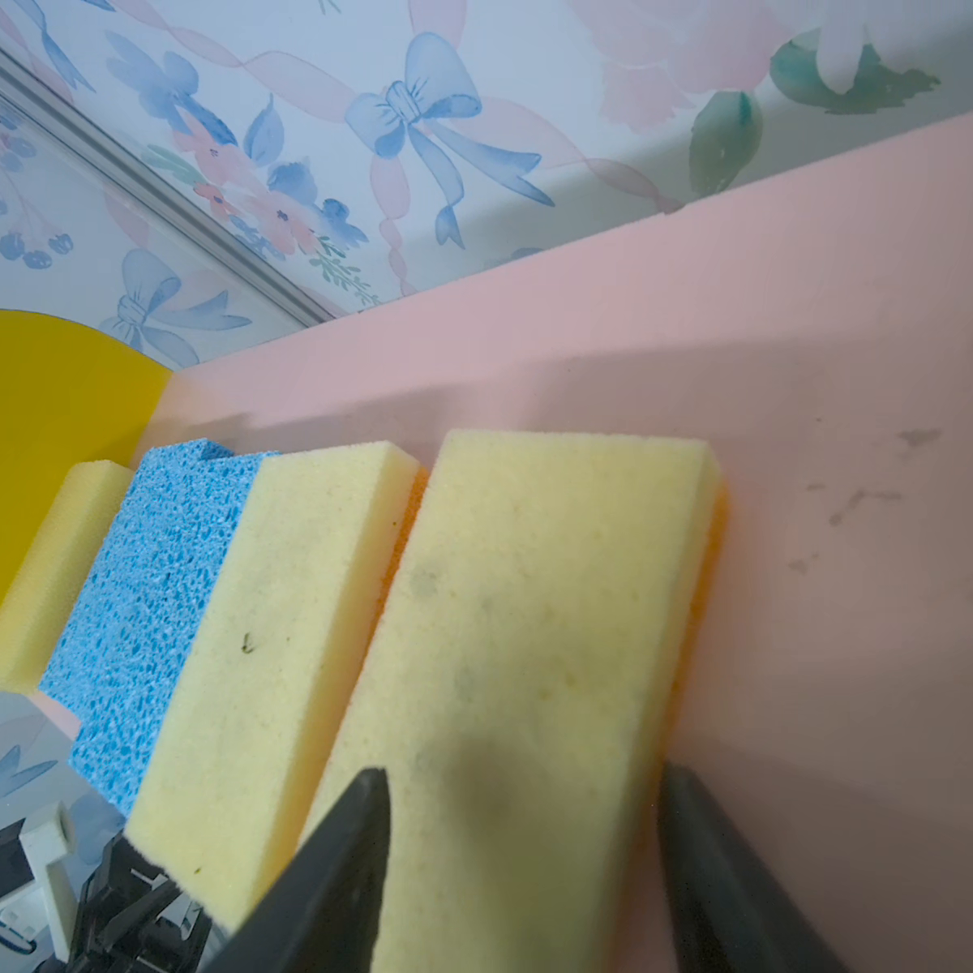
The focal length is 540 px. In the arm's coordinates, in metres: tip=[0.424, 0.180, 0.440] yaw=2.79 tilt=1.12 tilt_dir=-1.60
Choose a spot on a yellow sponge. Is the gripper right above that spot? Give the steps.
Yellow sponge: at (37, 602)
Where the gripper would land: (525, 798)
Gap right in the picture ≈ -0.284 m
Gap up in the picture ≈ 0.092 m
Picture right, in the arm's axes = (cos(yaw), sin(yaw)) = (cos(2.79), sin(2.79)) = (-0.939, 0.344)
Picture up, in the arm's axes = (-sin(yaw), cos(yaw)) = (-0.344, -0.939)
Move = gap right * picture right + gap up * picture up = -0.284 * (-0.939, 0.344) + 0.092 * (-0.344, -0.939) = (0.235, -0.184) m
Target = tip + move = (0.424, 0.180) + (0.235, -0.184) = (0.659, -0.004) m
Distance to move = sqrt(0.235^2 + (-0.184)^2) = 0.298 m
Lined up (within 0.02 m)? 0.298 >= 0.02, so no
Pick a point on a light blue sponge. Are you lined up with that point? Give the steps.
Light blue sponge: at (123, 646)
Where the gripper would land: (525, 798)
Gap right in the picture ≈ -0.194 m
Gap up in the picture ≈ 0.059 m
Picture right, in the arm's axes = (cos(yaw), sin(yaw)) = (cos(2.79), sin(2.79)) = (-0.939, 0.344)
Picture up, in the arm's axes = (-sin(yaw), cos(yaw)) = (-0.344, -0.939)
Move = gap right * picture right + gap up * picture up = -0.194 * (-0.939, 0.344) + 0.059 * (-0.344, -0.939) = (0.162, -0.122) m
Target = tip + move = (0.424, 0.180) + (0.162, -0.122) = (0.586, 0.058) m
Distance to move = sqrt(0.162^2 + (-0.122)^2) = 0.203 m
Lined up (within 0.02 m)? 0.203 >= 0.02, so no
